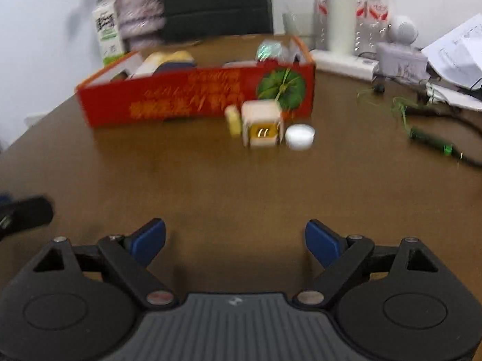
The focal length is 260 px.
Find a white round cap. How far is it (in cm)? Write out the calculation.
Pixel: (300, 136)
Opposite edges: (285, 137), (314, 137)
Span in pixels = 314 - 285 = 29 px
Physical span: about 3.1 cm
Depth = focal length * physical span / span in pixels = 260 * 3.1 / 29 = 27.8 cm
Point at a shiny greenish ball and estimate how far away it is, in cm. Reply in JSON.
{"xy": [269, 51], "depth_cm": 42.5}
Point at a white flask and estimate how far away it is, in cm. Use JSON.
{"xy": [339, 10], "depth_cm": 43.3}
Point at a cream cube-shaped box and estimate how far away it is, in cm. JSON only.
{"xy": [263, 124], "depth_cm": 25.5}
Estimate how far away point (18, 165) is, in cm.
29.7
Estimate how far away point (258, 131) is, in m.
0.259
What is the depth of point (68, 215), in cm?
20.5
